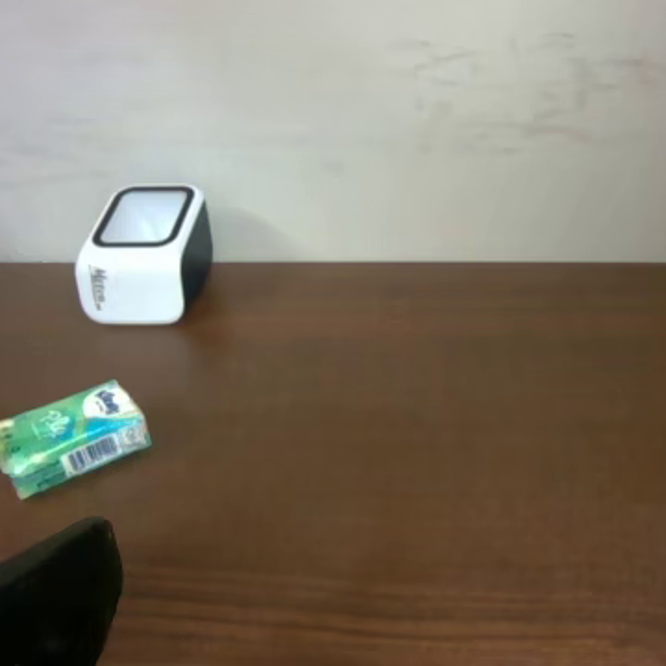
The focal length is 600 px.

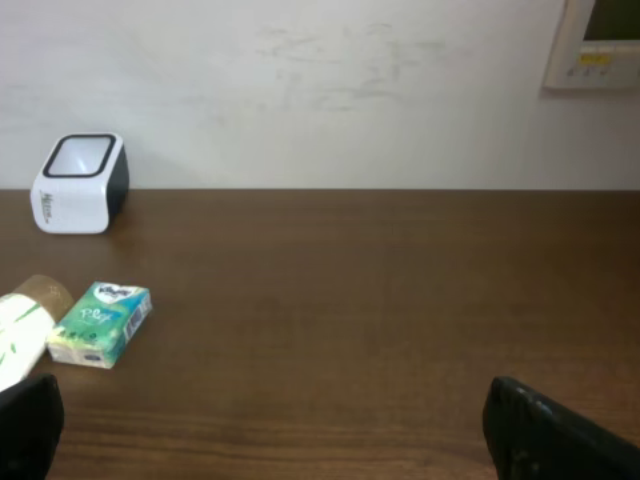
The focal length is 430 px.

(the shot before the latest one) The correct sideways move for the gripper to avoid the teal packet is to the right.
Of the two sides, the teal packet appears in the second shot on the left.
